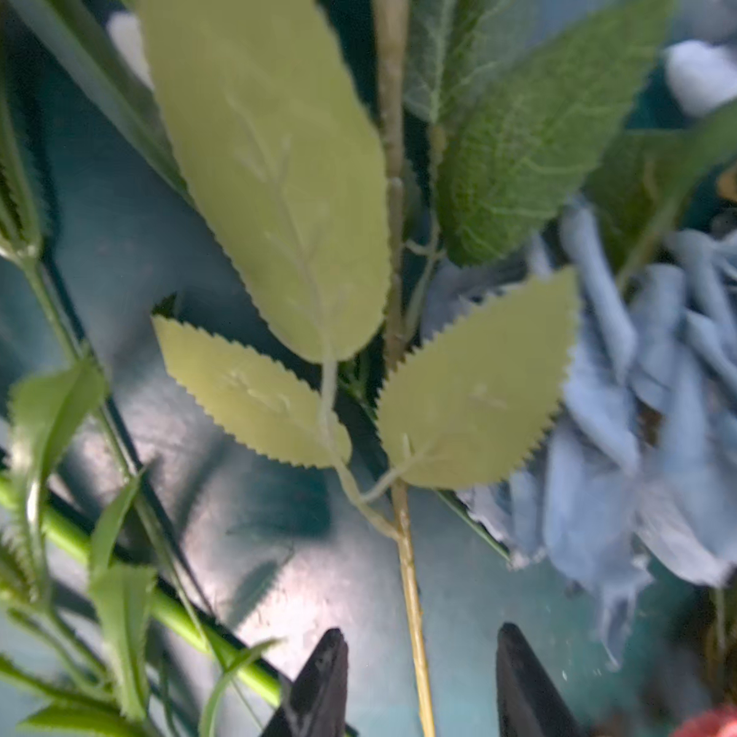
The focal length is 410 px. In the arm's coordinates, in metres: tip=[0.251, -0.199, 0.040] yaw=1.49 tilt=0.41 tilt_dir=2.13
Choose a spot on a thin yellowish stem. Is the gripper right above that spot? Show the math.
Thin yellowish stem: at (406, 562)
Spot straight below the gripper: (392, 563)
Error right in the image ≈ 0.004 m
Error up in the image ≈ 0.001 m
Image right, in the arm's axes = (cos(yaw), sin(yaw)) = (cos(1.49), sin(1.49)) = (0.081, 0.997)
Image up, in the arm's axes = (-sin(yaw), cos(yaw)) = (-0.997, 0.081)
Move = error right × image right + error up × image up = 0.004 × (0.081, 0.997) + 0.001 × (-0.997, 0.081) = (-0.001, 0.004) m
Target = tip + move = (0.251, -0.199) + (-0.001, 0.004) = (0.250, -0.195) m
Distance to move = √((-0.001)² + 0.004²) = 0.004 m
Lined up (within 0.02 m)? 0.004 < 0.02, so yes
